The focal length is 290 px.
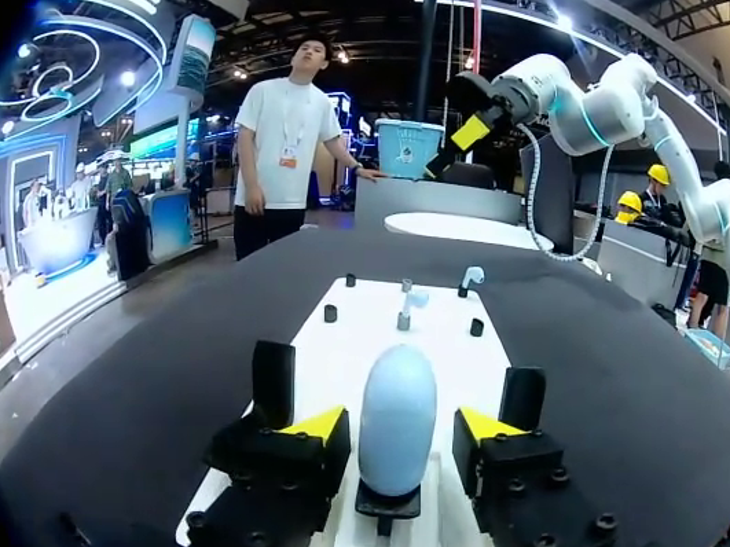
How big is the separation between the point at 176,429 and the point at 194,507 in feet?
0.180

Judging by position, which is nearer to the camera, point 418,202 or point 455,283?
point 455,283

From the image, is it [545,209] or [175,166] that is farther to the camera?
[175,166]

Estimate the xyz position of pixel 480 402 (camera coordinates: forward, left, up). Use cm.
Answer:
(14.0, -6.3, -7.1)

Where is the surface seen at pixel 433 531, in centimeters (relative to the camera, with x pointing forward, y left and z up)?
(7.0, -2.1, -9.0)

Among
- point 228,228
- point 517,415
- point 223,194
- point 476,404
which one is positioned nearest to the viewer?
point 517,415

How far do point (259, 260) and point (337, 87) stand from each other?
19.489ft

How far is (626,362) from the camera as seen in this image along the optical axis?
0.555 ft

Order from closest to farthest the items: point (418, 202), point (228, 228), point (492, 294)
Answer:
point (492, 294), point (418, 202), point (228, 228)

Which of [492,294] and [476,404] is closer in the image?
[476,404]

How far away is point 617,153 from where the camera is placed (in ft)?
11.741

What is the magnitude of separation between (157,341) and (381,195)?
1.253 metres

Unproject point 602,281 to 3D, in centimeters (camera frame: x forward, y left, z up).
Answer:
(41.6, -45.0, -0.3)

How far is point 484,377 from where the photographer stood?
0.163m

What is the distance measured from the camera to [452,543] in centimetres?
6.3

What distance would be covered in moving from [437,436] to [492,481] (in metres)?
0.068

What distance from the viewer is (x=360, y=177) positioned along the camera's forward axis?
1.341 m

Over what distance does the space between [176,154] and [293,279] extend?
341.5 centimetres

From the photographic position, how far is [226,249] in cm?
322.8

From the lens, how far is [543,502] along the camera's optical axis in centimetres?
4.1

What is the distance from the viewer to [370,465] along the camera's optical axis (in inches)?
2.76

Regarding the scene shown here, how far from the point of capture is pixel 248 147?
1.090m

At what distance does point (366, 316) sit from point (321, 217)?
4219 mm
